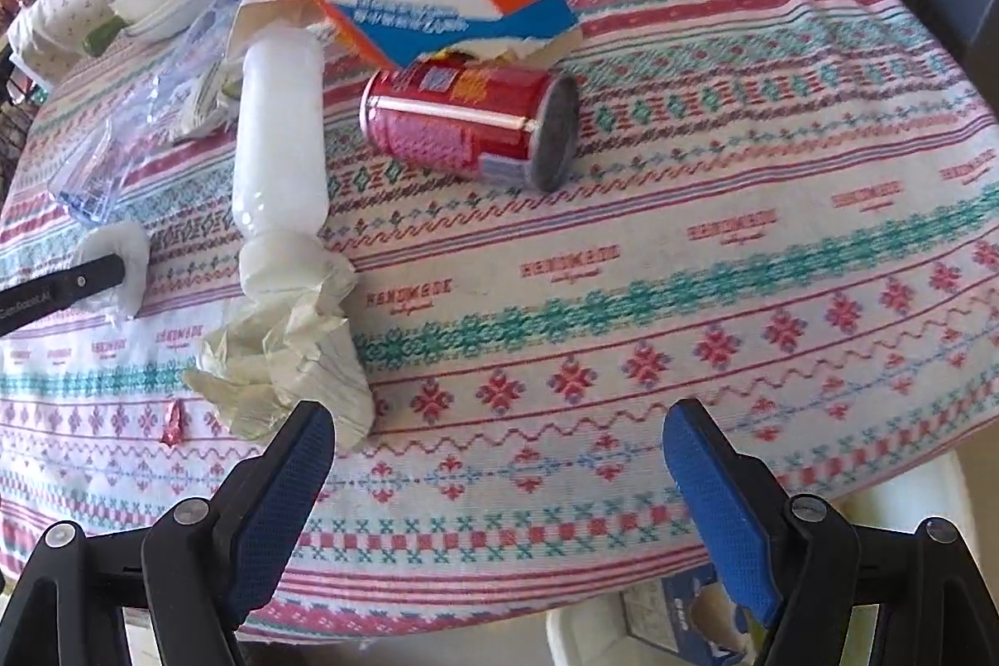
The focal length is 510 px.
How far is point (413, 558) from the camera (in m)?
0.174
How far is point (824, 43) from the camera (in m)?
0.211
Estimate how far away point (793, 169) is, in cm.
19.7
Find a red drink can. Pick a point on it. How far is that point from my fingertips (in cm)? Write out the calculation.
Where the fingertips would meet: pixel (505, 412), depth ~ 12.9 cm
Red drink can: pixel (504, 125), depth ~ 18.5 cm
Forward = object depth - fingertip depth = 18.5 - 12.9 = 5.6 cm
Right of the fingertips ~ 0.0 cm
Down from the fingertips ~ -9.1 cm
Total distance = sqrt(forward**2 + right**2 + down**2) = sqrt(5.6**2 + 0.0**2 + (-9.1)**2) = 10.7 cm
